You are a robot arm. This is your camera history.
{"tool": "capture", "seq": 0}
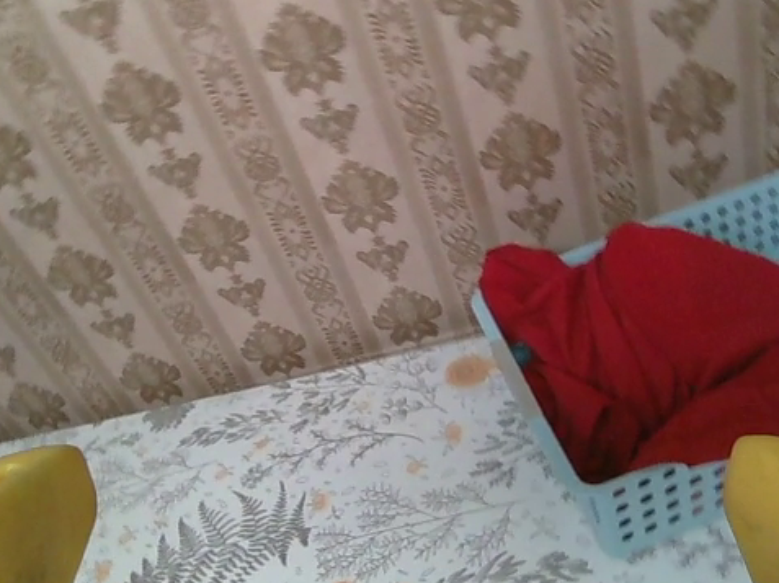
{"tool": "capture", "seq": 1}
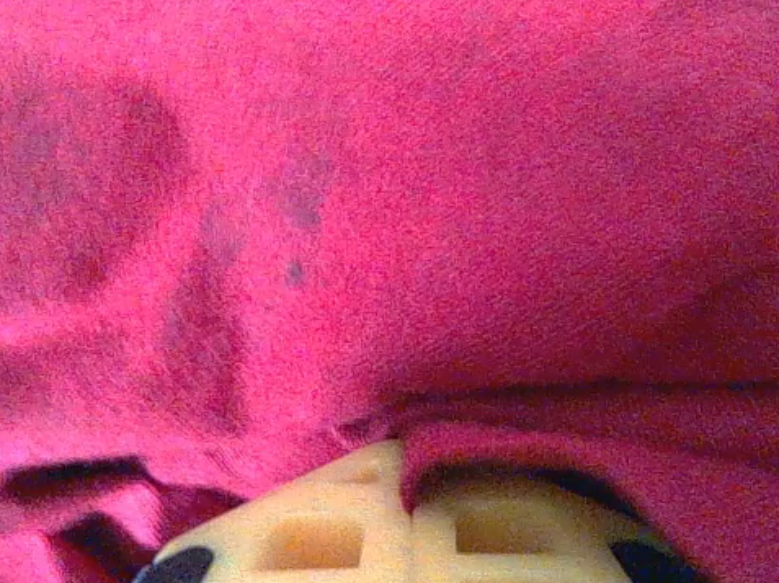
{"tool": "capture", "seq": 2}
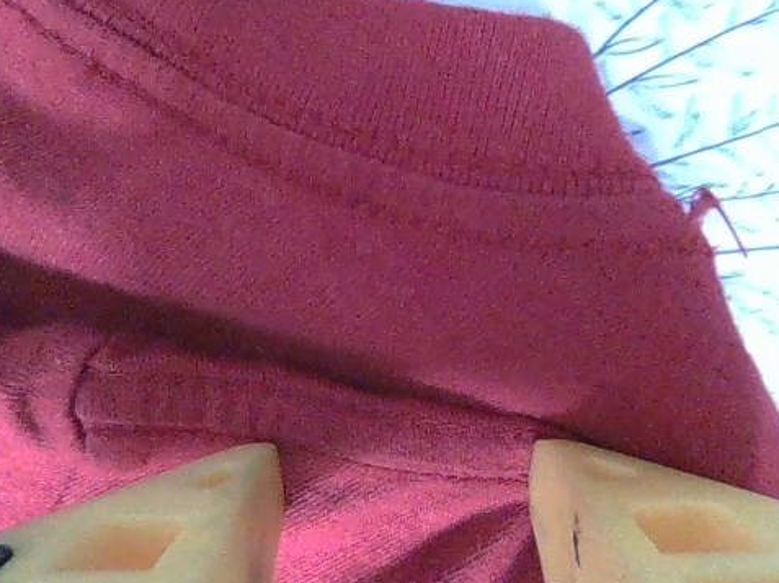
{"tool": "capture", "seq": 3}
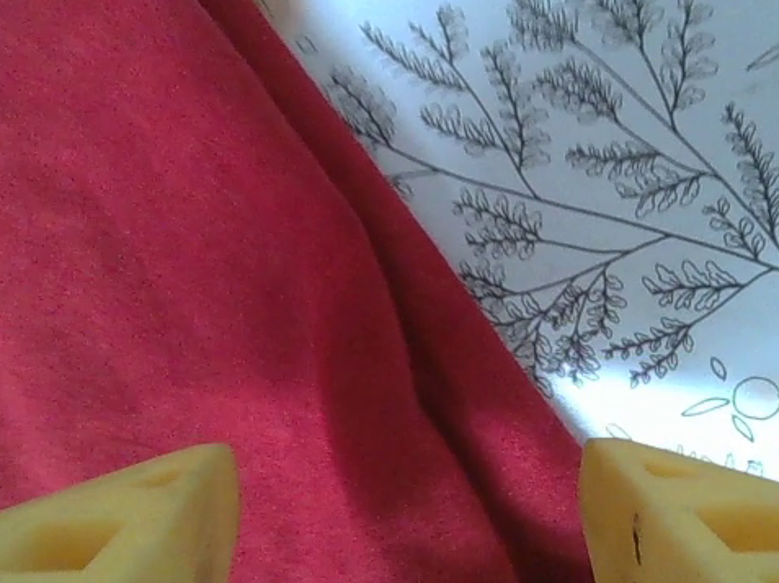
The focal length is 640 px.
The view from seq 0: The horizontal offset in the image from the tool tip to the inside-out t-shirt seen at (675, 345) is 7 inches to the right.
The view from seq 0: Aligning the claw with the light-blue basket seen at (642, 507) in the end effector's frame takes 5 inches to the right and 9 inches down.
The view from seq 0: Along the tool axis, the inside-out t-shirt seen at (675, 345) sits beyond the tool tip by 10 inches.
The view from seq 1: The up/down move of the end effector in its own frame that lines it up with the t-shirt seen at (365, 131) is 2 inches up.
